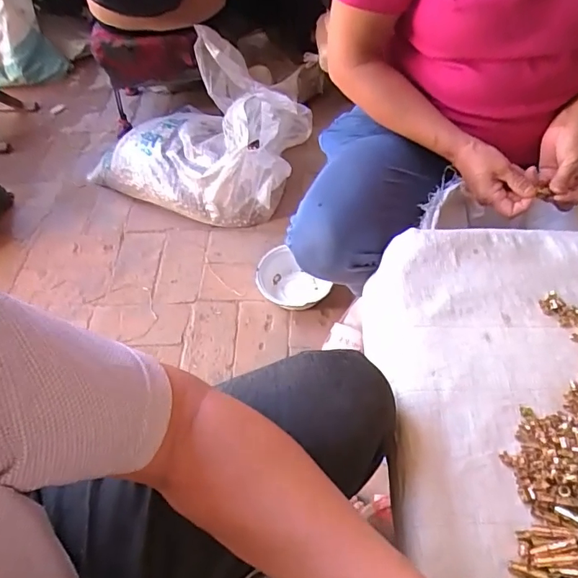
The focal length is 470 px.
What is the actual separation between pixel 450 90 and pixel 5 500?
70.1 cm

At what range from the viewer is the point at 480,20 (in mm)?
593

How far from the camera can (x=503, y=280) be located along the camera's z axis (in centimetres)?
58.8

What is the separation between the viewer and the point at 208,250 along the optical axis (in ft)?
3.878

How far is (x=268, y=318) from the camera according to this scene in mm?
1061

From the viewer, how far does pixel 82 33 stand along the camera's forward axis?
160.9cm

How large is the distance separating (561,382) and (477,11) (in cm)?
46.1

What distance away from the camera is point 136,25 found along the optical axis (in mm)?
1127

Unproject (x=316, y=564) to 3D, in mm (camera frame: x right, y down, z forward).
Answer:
(18, 180, 310)

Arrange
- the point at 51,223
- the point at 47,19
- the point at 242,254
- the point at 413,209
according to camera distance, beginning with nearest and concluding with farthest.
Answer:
the point at 413,209, the point at 242,254, the point at 51,223, the point at 47,19

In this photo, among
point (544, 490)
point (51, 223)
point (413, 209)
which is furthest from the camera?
point (51, 223)

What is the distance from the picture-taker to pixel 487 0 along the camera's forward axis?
57.5cm

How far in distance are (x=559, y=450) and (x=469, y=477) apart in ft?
0.310

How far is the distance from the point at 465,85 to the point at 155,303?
30.89 inches

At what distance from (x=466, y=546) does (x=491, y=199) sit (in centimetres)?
45.4

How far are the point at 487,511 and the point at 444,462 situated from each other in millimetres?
55

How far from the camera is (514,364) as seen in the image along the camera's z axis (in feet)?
1.783

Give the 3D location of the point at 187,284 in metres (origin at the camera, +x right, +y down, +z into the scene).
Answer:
(-0.241, -0.010, 1.123)

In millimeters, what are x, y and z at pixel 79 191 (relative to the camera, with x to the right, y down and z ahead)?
(-589, -275, 1331)

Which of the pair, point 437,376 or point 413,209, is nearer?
point 437,376

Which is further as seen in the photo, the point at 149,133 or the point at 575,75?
the point at 149,133

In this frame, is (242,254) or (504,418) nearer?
(504,418)

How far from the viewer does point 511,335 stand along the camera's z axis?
54.7 centimetres
